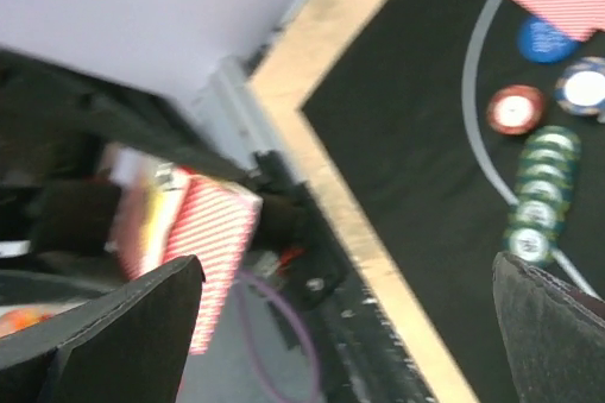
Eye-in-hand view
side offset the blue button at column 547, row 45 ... right by 17.1 centimetres
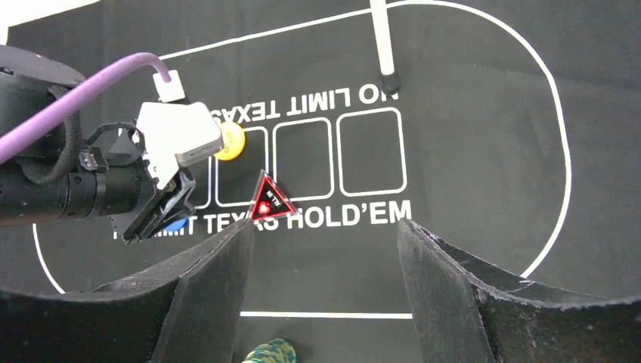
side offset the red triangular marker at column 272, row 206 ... left by 5.9 centimetres
